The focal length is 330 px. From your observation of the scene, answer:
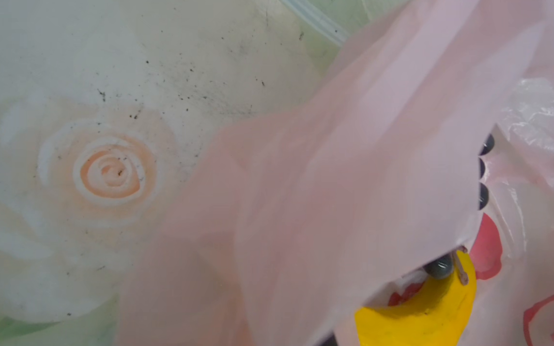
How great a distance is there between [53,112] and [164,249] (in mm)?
82

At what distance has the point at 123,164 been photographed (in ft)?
0.57

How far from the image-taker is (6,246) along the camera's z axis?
152 mm

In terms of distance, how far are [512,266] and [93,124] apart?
0.30 metres

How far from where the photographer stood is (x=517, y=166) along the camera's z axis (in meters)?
0.23

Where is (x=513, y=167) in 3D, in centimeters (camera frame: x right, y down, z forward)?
(18.2, -0.4, 23.3)

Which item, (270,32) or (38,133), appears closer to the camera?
(38,133)

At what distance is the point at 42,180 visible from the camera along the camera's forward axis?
0.527 feet

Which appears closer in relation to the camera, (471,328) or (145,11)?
(145,11)

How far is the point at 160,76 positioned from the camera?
7.48 inches

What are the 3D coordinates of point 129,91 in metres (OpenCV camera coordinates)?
(-0.078, -0.042, 0.182)

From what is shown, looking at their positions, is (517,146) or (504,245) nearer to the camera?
(517,146)

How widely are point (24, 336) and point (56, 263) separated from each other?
0.087ft

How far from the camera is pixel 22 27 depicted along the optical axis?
0.561ft

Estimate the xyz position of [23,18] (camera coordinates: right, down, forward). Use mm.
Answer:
(-126, -73, 172)

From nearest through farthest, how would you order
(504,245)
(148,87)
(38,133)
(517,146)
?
1. (38,133)
2. (148,87)
3. (517,146)
4. (504,245)

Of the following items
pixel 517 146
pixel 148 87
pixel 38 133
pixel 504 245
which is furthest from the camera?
pixel 504 245

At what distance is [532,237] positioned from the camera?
0.791 ft

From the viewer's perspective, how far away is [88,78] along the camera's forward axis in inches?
6.95

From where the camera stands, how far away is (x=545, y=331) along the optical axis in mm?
217

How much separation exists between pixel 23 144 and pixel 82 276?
62 mm

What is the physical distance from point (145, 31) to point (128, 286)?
12.9 centimetres

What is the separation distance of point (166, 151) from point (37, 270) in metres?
0.07
